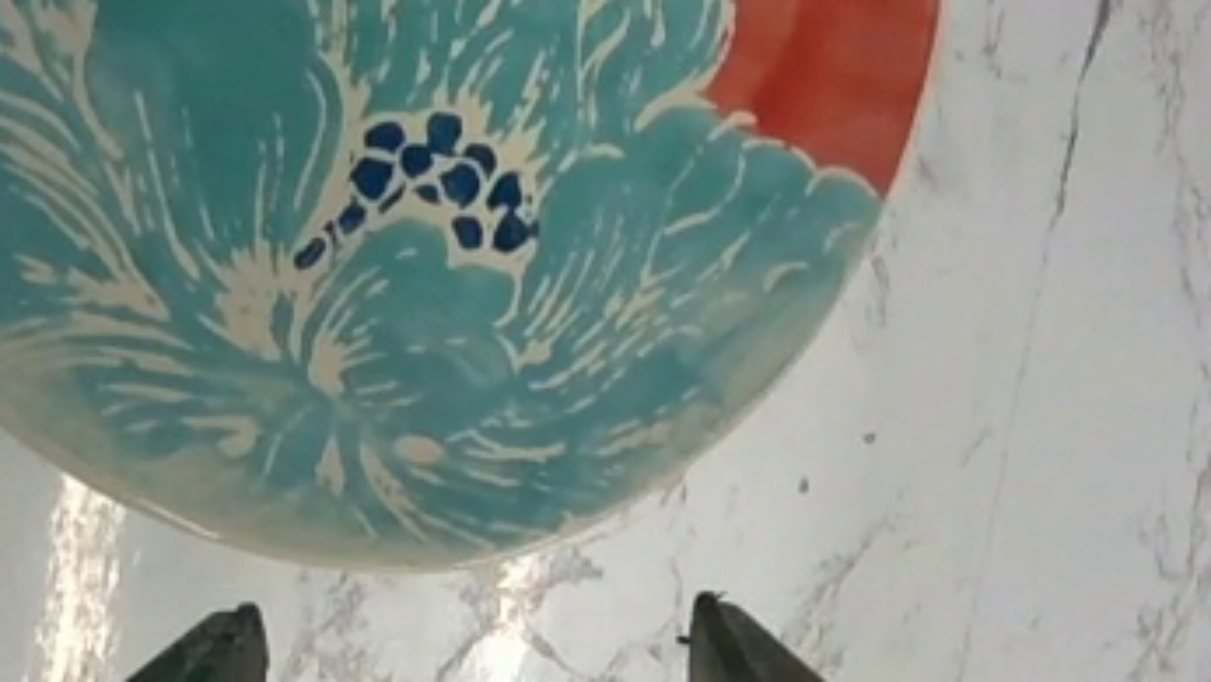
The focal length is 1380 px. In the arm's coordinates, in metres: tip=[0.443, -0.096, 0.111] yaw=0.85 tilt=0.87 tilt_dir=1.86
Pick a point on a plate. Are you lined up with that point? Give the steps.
Plate: pixel (344, 57)
Spot straight below the gripper: (231, 526)
Offset right in the picture ≈ 0.028 m
Offset up in the picture ≈ 0.071 m
Picture right, in the arm's axes = (cos(yaw), sin(yaw)) = (cos(0.85), sin(0.85)) = (0.660, 0.751)
Picture up, in the arm's axes = (-sin(yaw), cos(yaw)) = (-0.751, 0.660)
Move = offset right · picture right + offset up · picture up = 0.028 · (0.660, 0.751) + 0.071 · (-0.751, 0.660) = (-0.035, 0.068) m
Goal = tip + move = (0.443, -0.096) + (-0.035, 0.068) = (0.408, -0.028) m
Distance to move = √((-0.035)² + 0.068²) = 0.076 m
Lined up (within 0.02 m)? 0.076 ≥ 0.02, so no
